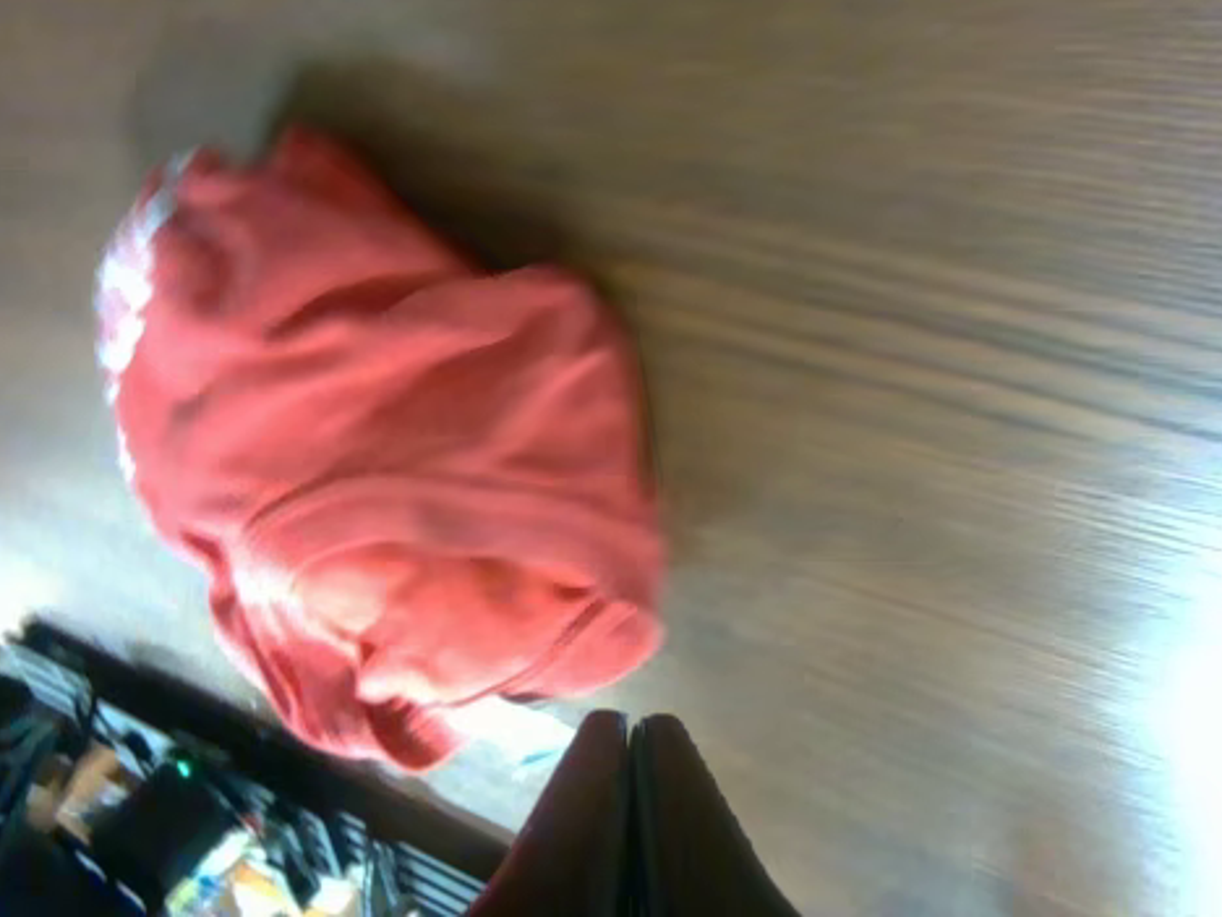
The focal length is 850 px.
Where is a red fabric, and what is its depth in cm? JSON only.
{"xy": [385, 458], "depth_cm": 23.8}
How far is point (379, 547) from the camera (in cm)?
25.3
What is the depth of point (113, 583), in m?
0.50
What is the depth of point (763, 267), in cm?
21.5
